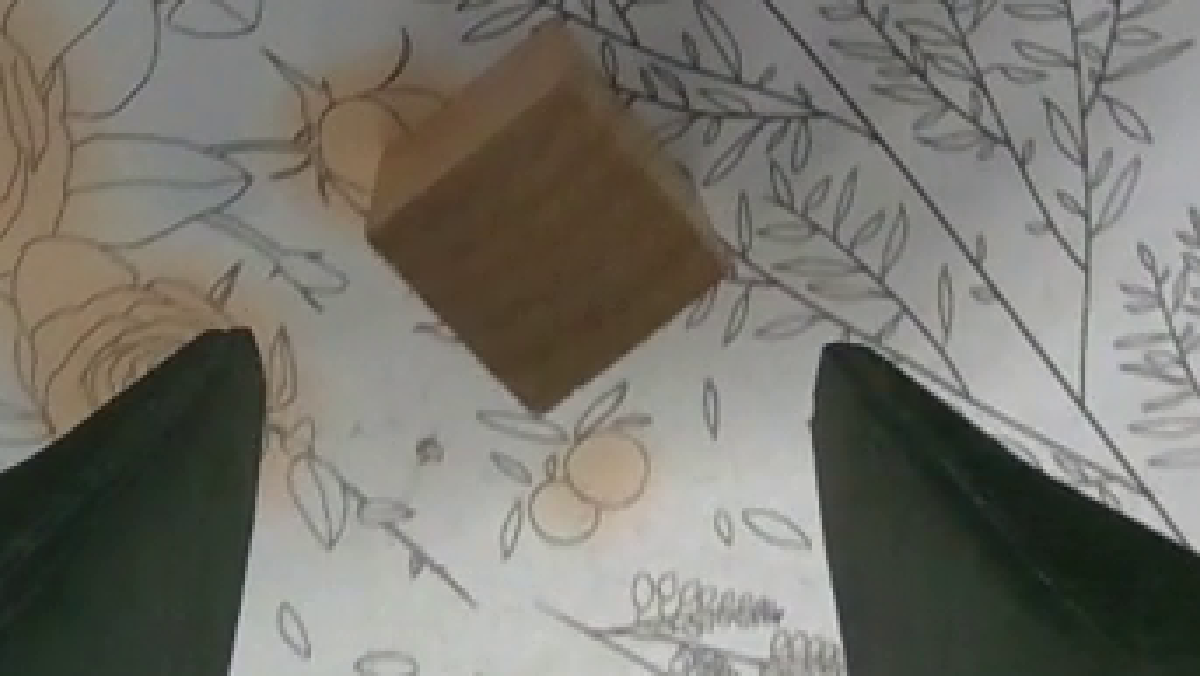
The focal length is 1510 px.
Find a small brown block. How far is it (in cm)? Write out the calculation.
Location: (540, 215)
Endpoints: (433, 310), (649, 137)
Size in pixels = sqrt((649 - 433)**2 + (310 - 137)**2) = 277 px
True size ~ 2.6 cm
Depth = focal length * true size / size in pixels = 1510 * 2.6 / 277 = 14.2 cm
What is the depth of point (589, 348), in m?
0.14
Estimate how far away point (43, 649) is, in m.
0.09
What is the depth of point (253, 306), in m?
0.17
